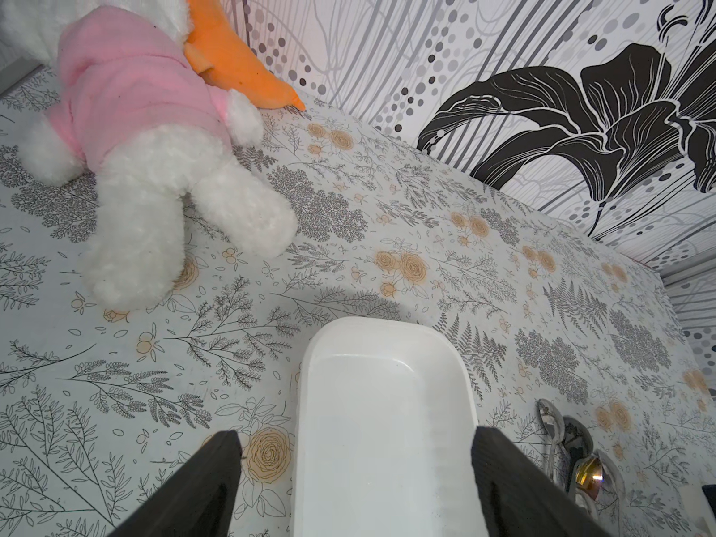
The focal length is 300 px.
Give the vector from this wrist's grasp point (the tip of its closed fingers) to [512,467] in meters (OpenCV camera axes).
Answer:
(0.039, -0.005, -0.021)

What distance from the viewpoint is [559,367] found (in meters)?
0.437

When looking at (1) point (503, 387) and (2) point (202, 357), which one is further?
(1) point (503, 387)

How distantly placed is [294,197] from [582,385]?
1.552 ft

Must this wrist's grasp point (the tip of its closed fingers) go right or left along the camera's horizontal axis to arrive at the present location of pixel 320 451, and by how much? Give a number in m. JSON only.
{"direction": "left", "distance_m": 0.032}

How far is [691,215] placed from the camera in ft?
1.931

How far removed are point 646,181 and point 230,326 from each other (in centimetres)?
71.4

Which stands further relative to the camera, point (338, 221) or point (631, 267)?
point (631, 267)

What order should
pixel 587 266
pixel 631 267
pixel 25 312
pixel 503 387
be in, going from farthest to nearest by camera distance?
pixel 631 267, pixel 587 266, pixel 503 387, pixel 25 312

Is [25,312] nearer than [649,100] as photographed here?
Yes

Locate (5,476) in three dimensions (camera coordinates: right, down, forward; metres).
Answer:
(-0.234, 0.128, 0.194)

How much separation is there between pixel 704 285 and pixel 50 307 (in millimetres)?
1070

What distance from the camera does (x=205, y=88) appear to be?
0.993 feet

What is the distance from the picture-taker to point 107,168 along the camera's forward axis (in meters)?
0.249

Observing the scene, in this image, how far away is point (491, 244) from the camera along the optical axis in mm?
499

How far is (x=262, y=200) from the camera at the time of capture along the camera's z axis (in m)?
0.296

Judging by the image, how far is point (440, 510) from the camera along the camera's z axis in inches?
11.06

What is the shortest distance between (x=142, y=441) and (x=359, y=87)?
49.4cm

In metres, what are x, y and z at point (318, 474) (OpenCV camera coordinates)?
(-0.034, 0.166, 0.260)

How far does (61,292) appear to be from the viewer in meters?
0.248

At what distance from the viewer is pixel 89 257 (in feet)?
0.755

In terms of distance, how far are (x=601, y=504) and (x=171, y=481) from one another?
0.496 m

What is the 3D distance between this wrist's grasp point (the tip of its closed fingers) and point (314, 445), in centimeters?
20.2

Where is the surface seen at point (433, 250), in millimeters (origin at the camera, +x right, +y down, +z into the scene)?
(109, -24, 440)

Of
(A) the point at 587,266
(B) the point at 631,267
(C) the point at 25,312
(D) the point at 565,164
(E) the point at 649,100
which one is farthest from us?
(B) the point at 631,267

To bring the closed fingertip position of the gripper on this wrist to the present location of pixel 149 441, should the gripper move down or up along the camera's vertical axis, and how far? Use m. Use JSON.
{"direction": "down", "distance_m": 0.074}

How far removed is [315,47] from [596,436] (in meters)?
0.640
